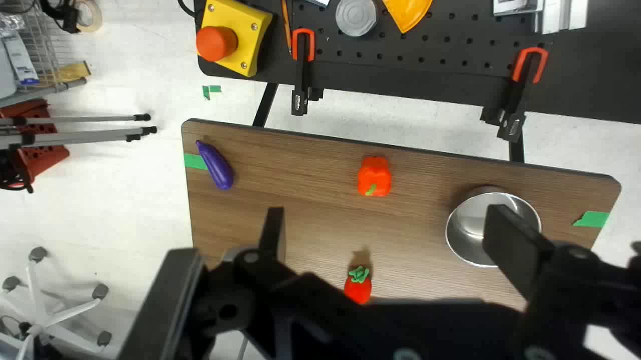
hey which is further back, the orange pepper @ (373, 176) or point (248, 139)
Reply in plain English.
The more distant is point (248, 139).
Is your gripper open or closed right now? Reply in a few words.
It looks open.
Which one's further back, the silver bowl @ (455, 235) or point (224, 234)? Reply in plain English.
Point (224, 234), I'd say.
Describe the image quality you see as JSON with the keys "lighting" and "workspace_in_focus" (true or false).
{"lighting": "bright", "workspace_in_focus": true}
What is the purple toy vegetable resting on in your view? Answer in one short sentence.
It is resting on the brown wooden board.
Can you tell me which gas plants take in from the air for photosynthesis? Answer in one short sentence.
Plants take in carbon dioxide for photosynthesis.
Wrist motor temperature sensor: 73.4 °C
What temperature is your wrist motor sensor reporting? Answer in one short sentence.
My wrist motor sensor is reporting 73.4 °C.
Find the distance between the emergency stop @ (235, 37) and the camera. (Unit: inches) Reply in plain English.
That's 17.6 inches.
